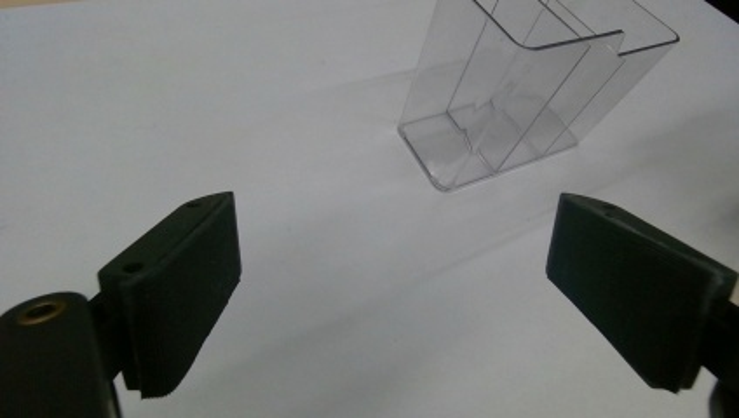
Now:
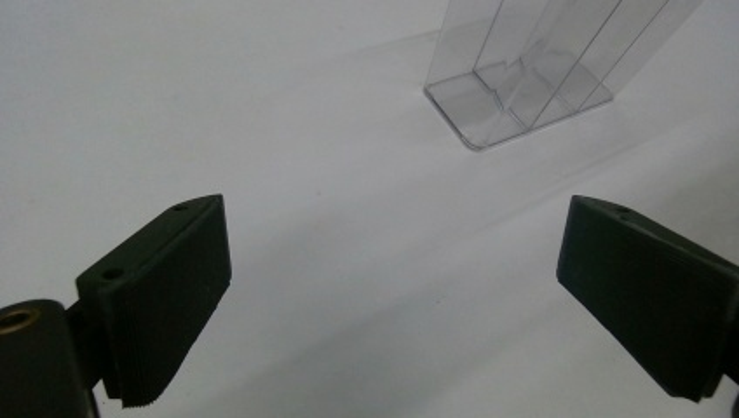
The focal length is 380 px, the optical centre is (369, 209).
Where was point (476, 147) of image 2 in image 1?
[443, 187]
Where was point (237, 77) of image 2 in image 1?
[215, 105]
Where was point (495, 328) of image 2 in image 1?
[453, 369]
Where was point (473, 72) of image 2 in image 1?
[446, 112]
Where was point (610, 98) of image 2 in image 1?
[575, 143]
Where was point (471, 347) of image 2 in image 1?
[428, 388]
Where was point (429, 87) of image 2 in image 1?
[403, 127]
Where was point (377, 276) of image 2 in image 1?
[340, 312]
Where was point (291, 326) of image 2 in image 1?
[251, 362]
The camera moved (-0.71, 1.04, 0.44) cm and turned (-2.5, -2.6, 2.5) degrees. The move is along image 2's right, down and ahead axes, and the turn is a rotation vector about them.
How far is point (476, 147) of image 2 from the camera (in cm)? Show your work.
Match in image 1: (443, 187)
Lens distortion: small
Without the rotation = (443, 187) rotated by (2.5, 2.6, -2.5) degrees = (460, 166)
Disparity in y = 166 - 147 = 19 px
Pixels from centre = 166 - 209 = -43 px
Depth = (focal length × move down - pixels from centre × move ahead) / disparity = (380 × 1.04 - (-43) × 0.44) / 19 = (395.2 - (-18.92)) / 19 = 414.12 / 19 = 21.8 cm
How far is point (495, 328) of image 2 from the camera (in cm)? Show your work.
Match in image 1: (453, 369)
Lens distortion: small
Without the rotation = (453, 369) rotated by (2.5, 2.6, -2.5) degrees = (476, 347)
Disparity in x = 476 - 495 = -19 px
Pixels from centre = 476 - 369 = 107 px
Depth = (focal length × move right - pixels from centre × move ahead) / disparity = (380 × (-0.71) - 107 × 0.44) / (-19) = (-269.8 - 47.08) / (-19) = -316.88 / (-19) = 16.7 cm
